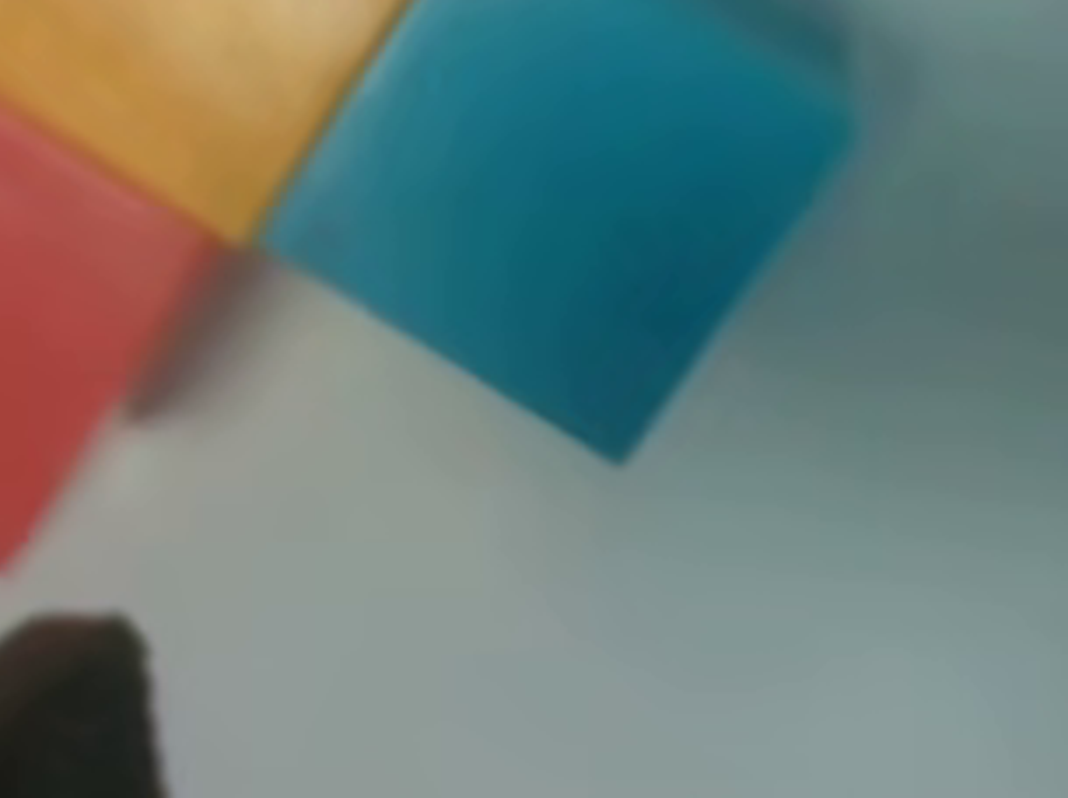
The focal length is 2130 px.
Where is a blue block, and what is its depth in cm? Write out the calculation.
Pixel: (583, 141)
Opposite edges: (390, 40), (749, 279)
Size in the image = √((749 − 390)² + (279 − 40)²) = 431 px
Physical size ≈ 3.9 cm
Depth = focal length × physical size / size in the image = 2130 × 3.9 / 431 = 19.3 cm
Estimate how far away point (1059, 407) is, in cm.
24.2
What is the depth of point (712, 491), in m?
0.24
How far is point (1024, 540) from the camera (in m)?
0.25
